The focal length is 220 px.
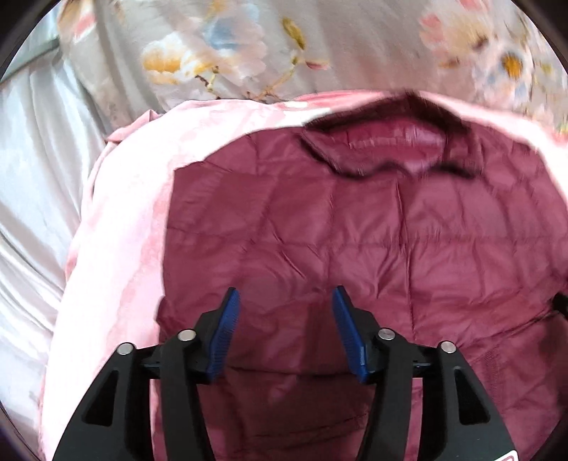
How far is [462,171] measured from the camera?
180mm

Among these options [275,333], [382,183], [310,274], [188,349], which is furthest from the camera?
[382,183]

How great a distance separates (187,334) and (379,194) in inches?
7.91

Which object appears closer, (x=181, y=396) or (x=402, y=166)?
(x=181, y=396)

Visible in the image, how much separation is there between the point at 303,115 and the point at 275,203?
22.4cm

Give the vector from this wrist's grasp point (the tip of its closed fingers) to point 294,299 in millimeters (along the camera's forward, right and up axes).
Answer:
(25, 7, -10)

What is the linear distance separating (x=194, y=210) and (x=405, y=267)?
20.9 centimetres

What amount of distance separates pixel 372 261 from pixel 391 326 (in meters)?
0.054

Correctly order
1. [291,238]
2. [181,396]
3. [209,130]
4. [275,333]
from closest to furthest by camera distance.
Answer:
[181,396], [275,333], [291,238], [209,130]

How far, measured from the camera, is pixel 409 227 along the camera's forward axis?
173 millimetres

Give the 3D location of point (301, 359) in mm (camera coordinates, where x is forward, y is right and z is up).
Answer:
(128, 11, -79)

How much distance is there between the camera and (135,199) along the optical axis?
266 mm

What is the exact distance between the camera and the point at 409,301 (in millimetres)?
132

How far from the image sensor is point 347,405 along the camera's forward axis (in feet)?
0.329

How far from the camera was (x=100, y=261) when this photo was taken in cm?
24.2

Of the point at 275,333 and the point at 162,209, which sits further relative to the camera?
the point at 162,209

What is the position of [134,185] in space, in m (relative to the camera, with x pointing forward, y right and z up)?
(0.271, -0.229, 0.079)

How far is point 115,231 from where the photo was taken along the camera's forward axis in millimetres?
259

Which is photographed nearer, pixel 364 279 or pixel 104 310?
pixel 364 279

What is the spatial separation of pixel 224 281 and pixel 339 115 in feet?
0.789

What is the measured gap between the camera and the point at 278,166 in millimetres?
241

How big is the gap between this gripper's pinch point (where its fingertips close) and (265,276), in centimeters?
4.3

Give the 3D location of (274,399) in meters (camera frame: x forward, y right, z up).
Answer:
(0.113, -0.007, -0.103)

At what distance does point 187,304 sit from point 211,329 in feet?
0.320

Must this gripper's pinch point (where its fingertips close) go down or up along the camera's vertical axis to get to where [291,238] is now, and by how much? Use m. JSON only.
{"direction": "up", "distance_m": 0.034}

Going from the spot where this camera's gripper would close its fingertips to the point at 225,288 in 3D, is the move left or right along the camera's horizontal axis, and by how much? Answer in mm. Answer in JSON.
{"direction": "left", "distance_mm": 47}

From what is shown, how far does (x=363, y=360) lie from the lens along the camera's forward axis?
0.215 ft
